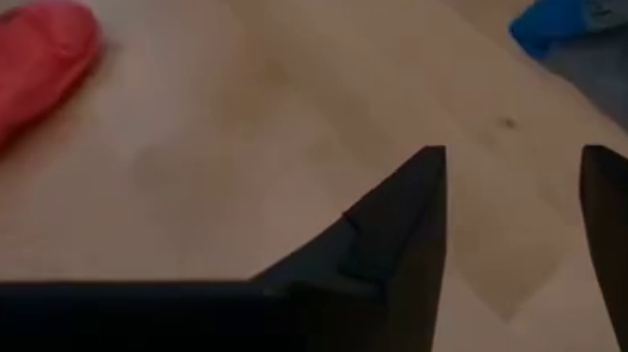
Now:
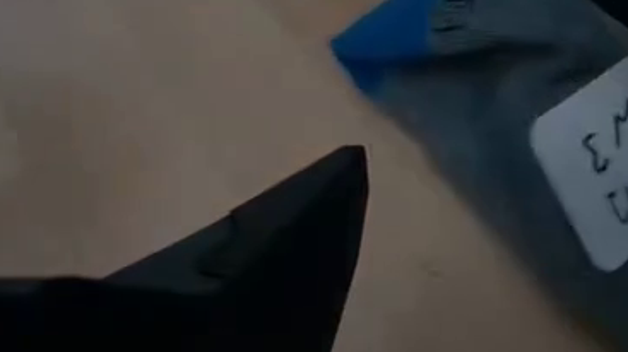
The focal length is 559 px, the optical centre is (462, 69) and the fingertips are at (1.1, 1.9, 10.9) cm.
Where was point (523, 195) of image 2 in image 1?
out of view
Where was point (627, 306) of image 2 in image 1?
out of view
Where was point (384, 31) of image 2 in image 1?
[550, 17]
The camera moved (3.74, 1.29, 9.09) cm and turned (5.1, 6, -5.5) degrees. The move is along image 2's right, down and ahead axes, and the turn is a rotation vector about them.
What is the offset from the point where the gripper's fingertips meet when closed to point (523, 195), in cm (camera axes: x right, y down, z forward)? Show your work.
Same point in image 1: out of view, so can't triangulate
Depth ≈ 14.6 cm
Right of the camera = (x - centre x) × depth / focal length = (523 - 462) × 14.6 / 559 = 1.6 cm
Down from the camera = (y - centre y) × depth / focal length = (195 - 69) × 14.6 / 559 = 3.3 cm
Offset = (right, down, depth) - fingertips = (1.6, 3.3, 14.6) - (1.1, 1.9, 10.9) = (0.5, 1.4, 3.7) cm
Between the fingers? no
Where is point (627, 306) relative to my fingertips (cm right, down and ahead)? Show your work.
Same point in image 1: out of view, so can't triangulate
Depth ≈ 13.2 cm
Right of the camera = (x - centre x) × depth / focal length = (627 - 462) × 13.2 / 559 = 3.9 cm
Down from the camera = (y - centre y) × depth / focal length = (306 - 69) × 13.2 / 559 = 5.6 cm
Offset = (right, down, depth) - fingertips = (3.9, 5.6, 13.2) - (1.1, 1.9, 10.9) = (2.8, 3.7, 2.3) cm
Between the fingers? no
